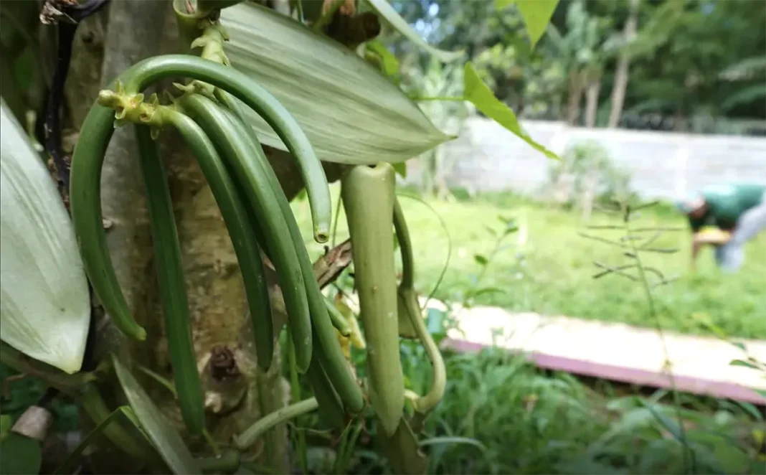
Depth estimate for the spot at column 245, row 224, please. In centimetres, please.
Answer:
37.2 cm.
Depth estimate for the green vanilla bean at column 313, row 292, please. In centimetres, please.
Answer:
37.6 cm.
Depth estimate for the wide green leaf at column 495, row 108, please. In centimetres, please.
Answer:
46.6 cm.
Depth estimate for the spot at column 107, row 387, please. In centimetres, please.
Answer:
43.0 cm.
